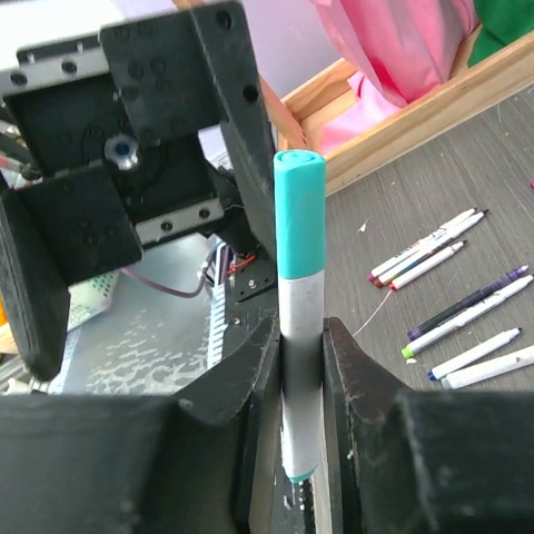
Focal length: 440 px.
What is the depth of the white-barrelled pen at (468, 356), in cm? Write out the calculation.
Actual span ~ 8.3 cm
Opposite edges: (429, 377), (521, 329)
Span in the image = sqrt((521 - 429)**2 + (377 - 329)**2) = 104 px
Depth = focal length * actual span / span in the image = 440 * 8.3 / 104 = 35.1 cm
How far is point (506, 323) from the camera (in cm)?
36.4
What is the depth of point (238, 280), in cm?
59.8
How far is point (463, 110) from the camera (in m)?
0.52
